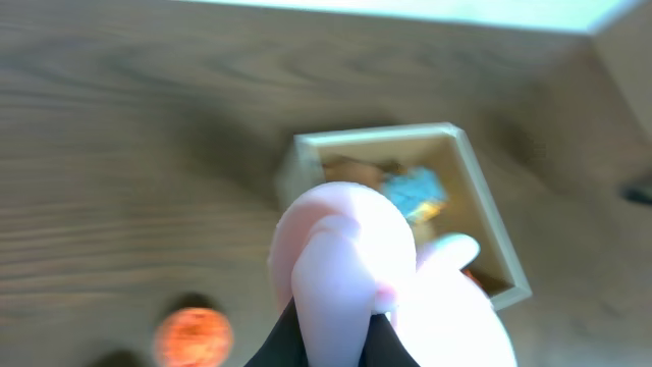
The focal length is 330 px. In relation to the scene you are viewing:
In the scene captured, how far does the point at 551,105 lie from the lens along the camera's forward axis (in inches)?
25.66

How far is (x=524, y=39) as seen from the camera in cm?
70.4

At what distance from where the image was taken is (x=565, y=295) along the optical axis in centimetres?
48.1

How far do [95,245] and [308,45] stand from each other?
1.186 feet

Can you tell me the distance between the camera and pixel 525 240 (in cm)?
49.4

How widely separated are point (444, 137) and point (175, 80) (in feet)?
1.041

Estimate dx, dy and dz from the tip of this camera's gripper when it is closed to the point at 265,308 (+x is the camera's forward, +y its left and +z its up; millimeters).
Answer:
(236, 62, -91)

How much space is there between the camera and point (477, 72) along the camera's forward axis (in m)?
0.601

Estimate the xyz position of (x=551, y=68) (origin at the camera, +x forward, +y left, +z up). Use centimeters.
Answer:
(70.2, -47.9, 24.7)

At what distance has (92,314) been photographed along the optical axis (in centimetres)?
28.0

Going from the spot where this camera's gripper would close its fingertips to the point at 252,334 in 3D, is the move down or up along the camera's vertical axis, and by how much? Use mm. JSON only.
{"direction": "down", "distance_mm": 112}

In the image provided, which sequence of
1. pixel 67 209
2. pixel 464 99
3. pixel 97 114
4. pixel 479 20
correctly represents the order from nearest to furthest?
pixel 67 209, pixel 97 114, pixel 464 99, pixel 479 20

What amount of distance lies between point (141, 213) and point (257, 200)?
0.115 meters

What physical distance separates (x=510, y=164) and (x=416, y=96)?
0.196 metres

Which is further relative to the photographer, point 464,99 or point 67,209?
point 464,99

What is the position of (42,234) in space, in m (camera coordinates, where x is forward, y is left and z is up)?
(0.287, 0.251, -0.045)

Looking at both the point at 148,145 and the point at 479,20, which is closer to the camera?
the point at 148,145

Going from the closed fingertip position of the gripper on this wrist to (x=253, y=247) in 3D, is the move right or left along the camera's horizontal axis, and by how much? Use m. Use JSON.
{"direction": "left", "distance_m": 0.078}

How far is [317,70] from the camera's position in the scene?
0.465 m

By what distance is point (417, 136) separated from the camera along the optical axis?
35.2 centimetres

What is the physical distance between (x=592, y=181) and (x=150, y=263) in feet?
2.381

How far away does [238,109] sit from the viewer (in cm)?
40.0

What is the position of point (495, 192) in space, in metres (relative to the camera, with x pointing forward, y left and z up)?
(0.508, -0.258, -0.012)

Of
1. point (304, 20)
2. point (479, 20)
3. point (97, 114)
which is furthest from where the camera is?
point (479, 20)

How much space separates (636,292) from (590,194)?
0.171 m

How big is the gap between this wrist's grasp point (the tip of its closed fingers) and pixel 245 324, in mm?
259

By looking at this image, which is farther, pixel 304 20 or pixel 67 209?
pixel 304 20
